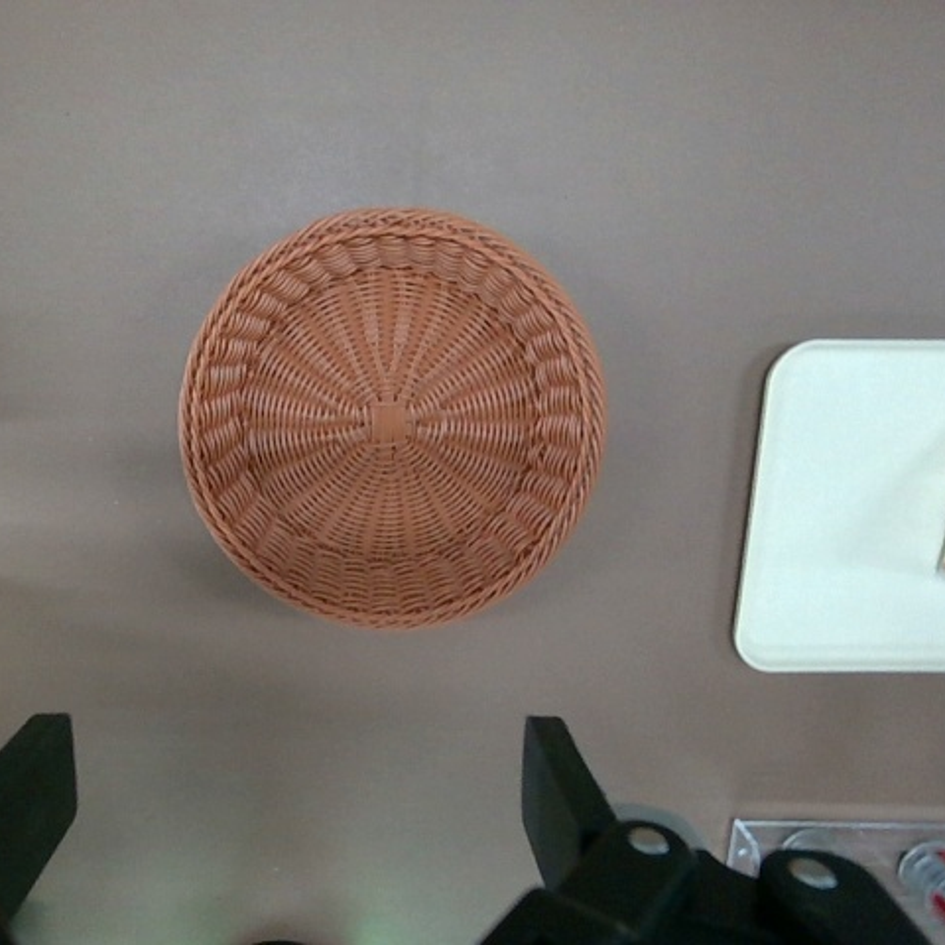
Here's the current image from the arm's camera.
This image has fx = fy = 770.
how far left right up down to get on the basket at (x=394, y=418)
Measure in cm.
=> right by 3.9 / up by 3.2
